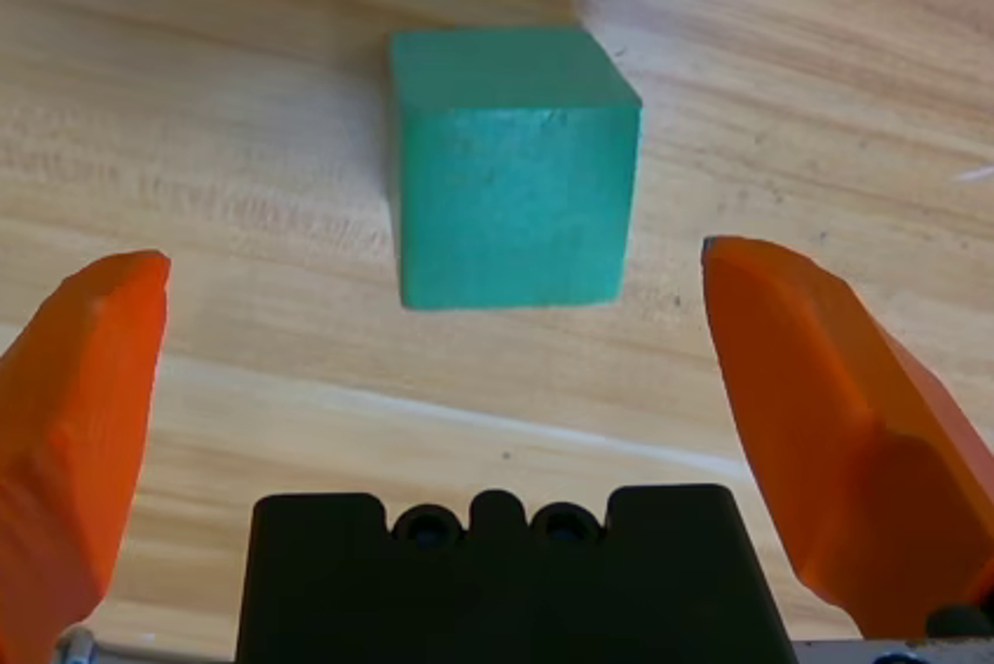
Give me the range from the camera to the green cube. (in centimetres)
Answer:
15.6 cm
Verify: width of the green cube > 2 cm?
Answer:
Yes
